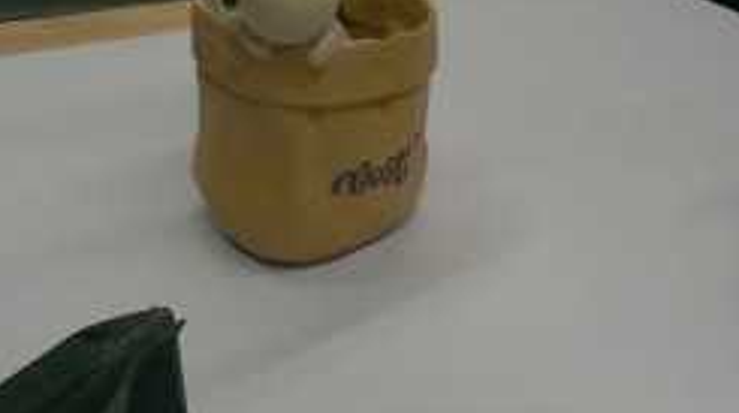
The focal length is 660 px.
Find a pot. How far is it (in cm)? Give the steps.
Position in the image: (318, 122)
Endpoints: (200, 102), (426, 102)
Apparent size = 426 - 200 = 226 px
Physical size ≈ 7.3 cm
Depth = focal length · physical size / apparent size = 660 · 7.3 / 226 = 21.3 cm
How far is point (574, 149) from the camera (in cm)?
32.2
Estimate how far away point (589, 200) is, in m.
0.288
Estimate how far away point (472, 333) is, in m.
0.217
